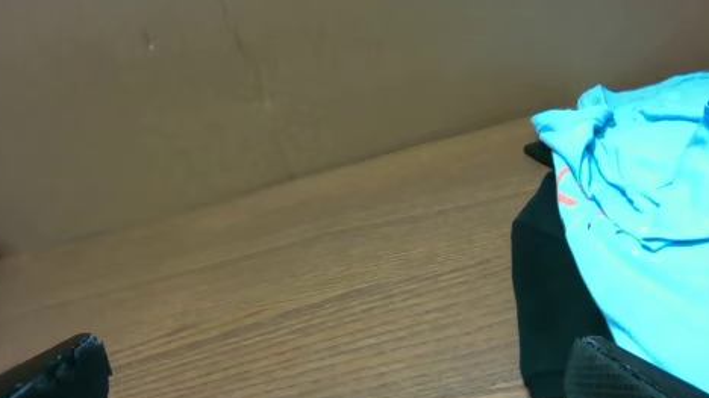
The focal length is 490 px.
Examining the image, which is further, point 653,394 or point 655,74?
point 655,74

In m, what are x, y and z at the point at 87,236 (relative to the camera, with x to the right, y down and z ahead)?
(-0.386, 0.054, 0.693)

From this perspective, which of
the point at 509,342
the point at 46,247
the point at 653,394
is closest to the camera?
the point at 653,394

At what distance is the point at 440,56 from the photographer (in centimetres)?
57.5

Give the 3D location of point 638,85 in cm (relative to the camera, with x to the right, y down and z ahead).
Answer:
(34.6, -13.9, 60.4)

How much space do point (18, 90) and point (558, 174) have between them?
61.4cm

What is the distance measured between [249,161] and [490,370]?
0.426 m

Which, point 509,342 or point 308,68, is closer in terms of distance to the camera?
point 509,342

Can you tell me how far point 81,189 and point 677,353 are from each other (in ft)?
2.207

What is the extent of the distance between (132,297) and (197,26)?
306 millimetres

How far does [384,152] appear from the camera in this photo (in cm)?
63.9

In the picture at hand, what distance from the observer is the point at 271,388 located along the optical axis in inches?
13.65

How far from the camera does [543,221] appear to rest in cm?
40.4

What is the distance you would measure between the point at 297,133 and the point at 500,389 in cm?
41.1

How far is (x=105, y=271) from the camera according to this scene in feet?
1.915

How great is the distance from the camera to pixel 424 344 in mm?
342

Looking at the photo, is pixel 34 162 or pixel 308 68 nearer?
pixel 308 68

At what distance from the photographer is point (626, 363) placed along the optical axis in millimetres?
80

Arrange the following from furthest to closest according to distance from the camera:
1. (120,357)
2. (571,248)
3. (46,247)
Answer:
1. (46,247)
2. (120,357)
3. (571,248)

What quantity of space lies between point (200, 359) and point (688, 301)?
1.122ft

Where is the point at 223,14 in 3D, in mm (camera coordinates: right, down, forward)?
(-147, -208, 538)

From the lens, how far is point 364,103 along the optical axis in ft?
1.978

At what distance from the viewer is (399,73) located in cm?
58.3
